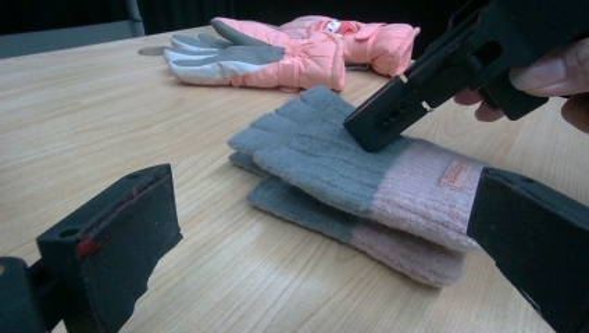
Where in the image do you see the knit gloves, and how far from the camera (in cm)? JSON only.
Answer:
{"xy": [327, 167], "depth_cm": 16.3}

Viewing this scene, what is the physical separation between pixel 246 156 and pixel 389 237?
4.34 inches

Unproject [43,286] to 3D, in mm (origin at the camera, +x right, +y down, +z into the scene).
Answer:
(-48, 23, 57)

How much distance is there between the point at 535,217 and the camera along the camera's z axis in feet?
0.22

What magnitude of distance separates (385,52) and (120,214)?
0.35 m

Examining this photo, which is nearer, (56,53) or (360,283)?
(360,283)

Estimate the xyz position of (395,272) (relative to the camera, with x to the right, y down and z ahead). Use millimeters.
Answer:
(50, 53, 150)

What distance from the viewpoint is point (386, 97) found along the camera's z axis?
0.508 feet

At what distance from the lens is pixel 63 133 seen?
0.784 feet

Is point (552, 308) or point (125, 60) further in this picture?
point (125, 60)

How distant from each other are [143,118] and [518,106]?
0.27m

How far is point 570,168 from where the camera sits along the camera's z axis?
9.22 inches

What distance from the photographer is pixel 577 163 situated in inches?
9.49

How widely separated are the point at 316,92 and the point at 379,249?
130mm

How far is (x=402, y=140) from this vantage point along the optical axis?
18.0 cm

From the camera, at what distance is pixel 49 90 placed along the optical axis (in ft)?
0.99

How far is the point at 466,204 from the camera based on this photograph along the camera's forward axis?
0.13m

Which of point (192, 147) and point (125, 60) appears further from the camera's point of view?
point (125, 60)
